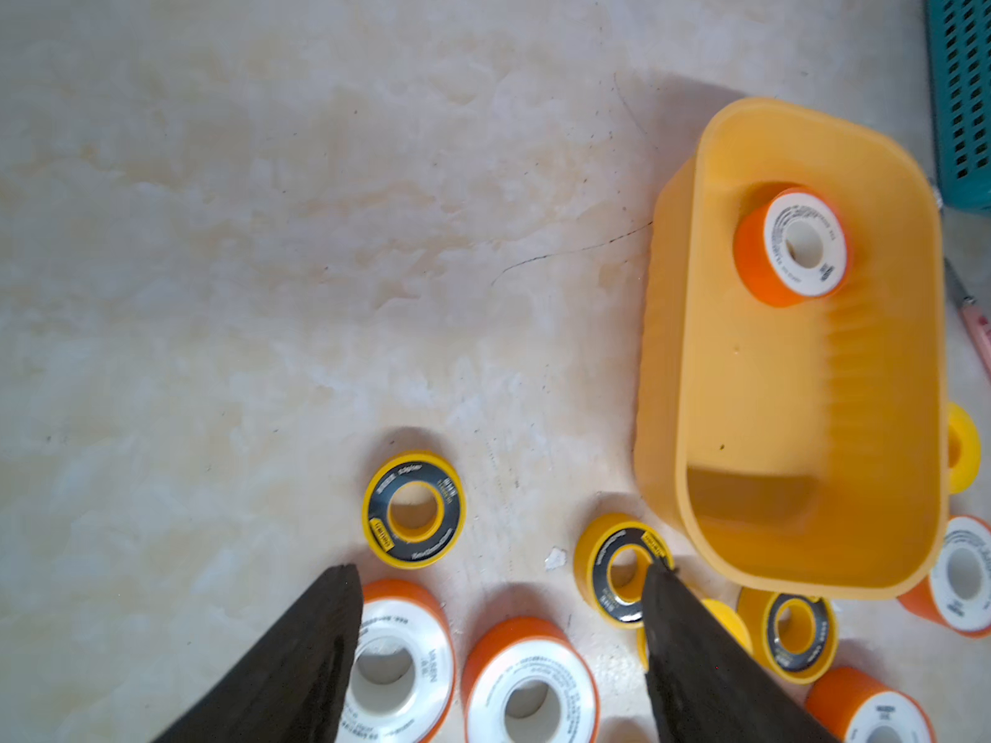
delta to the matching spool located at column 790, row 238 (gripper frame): 198 mm to the right, 31 mm up, 216 mm forward
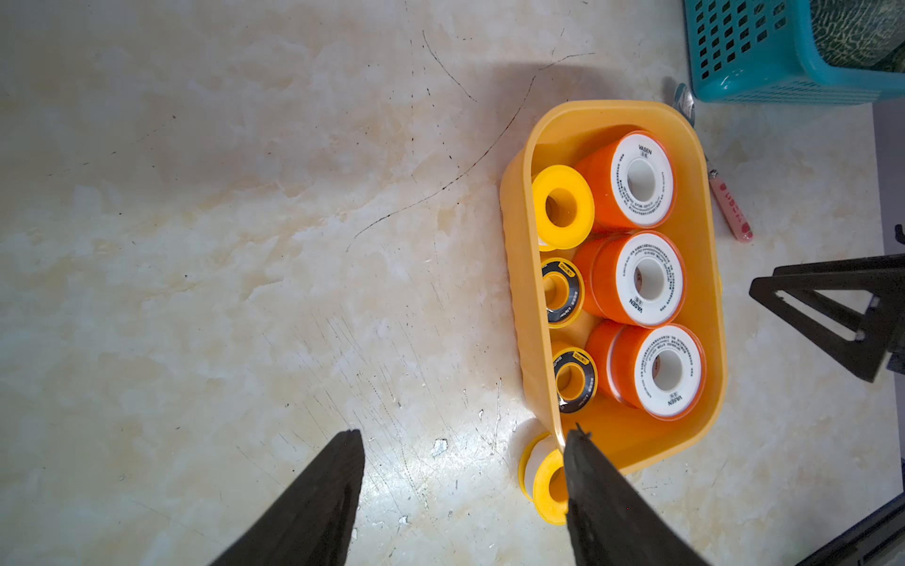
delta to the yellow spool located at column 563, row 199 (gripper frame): 82 mm to the right, 27 mm up, 175 mm forward
